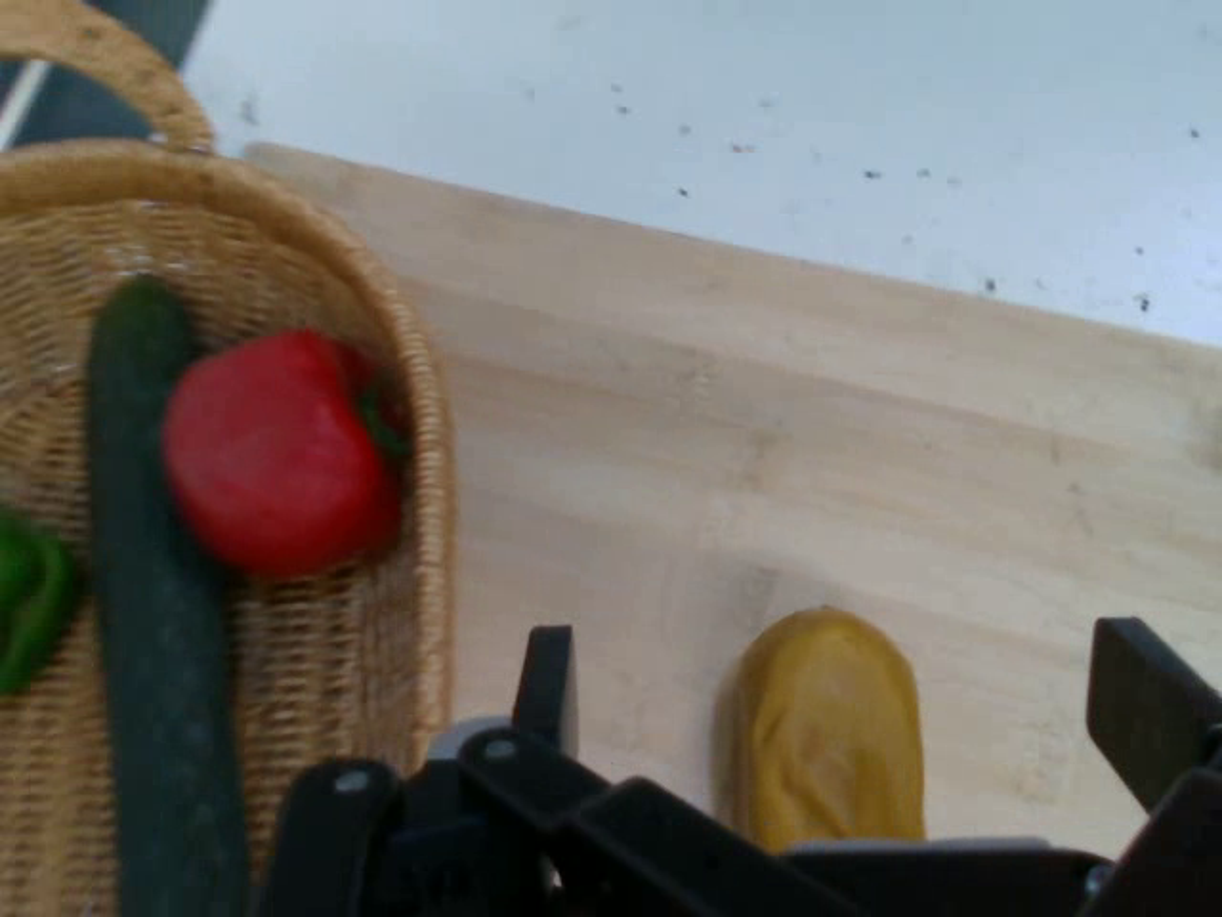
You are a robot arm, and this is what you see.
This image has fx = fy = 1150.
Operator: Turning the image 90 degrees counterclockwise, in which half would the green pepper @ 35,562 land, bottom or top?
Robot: bottom
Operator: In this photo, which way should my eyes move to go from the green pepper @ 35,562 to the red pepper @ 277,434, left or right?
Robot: right
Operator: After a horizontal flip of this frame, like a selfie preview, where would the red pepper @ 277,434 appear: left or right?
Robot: right
